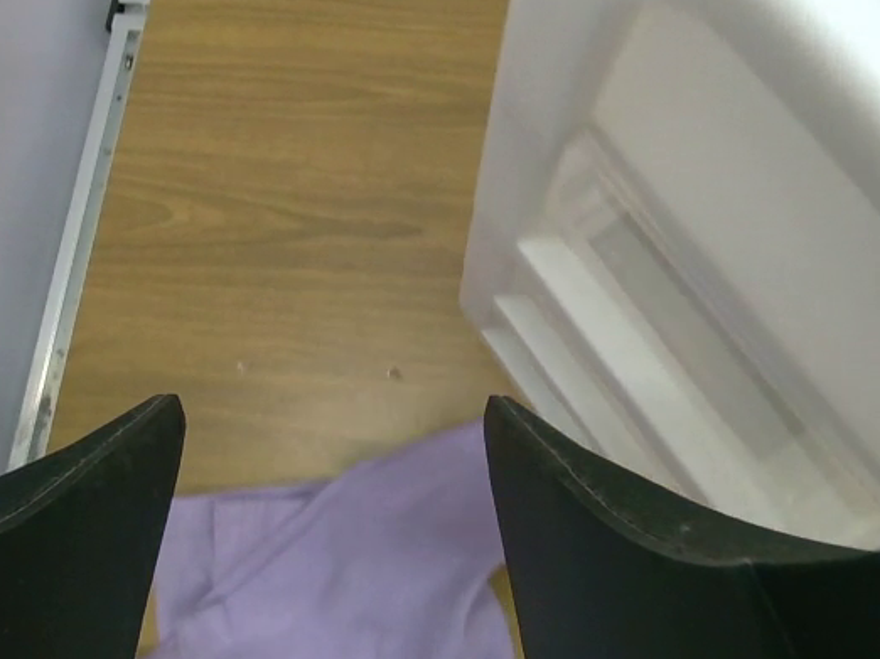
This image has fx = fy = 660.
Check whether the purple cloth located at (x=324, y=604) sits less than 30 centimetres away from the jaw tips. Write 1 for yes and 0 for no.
1
